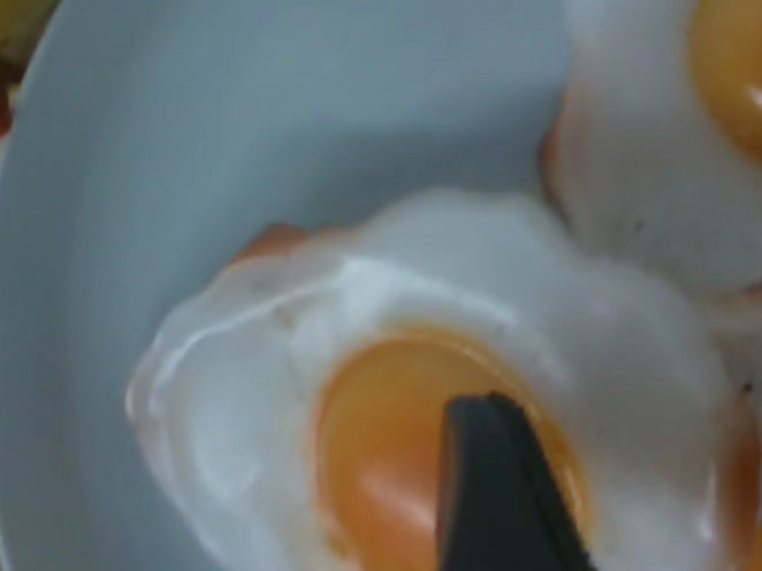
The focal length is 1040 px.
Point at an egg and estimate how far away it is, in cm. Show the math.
Pixel: (366, 321)
Endpoints: (127, 405), (745, 405)
Size in the image = 745 − 127 = 618 px
Real size ≈ 9.0 cm
Distance = focal length × real size / size in the image = 1040 × 9.0 / 618 = 15.1 cm
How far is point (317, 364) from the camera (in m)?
0.151
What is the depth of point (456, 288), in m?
0.141
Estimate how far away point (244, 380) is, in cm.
15.5
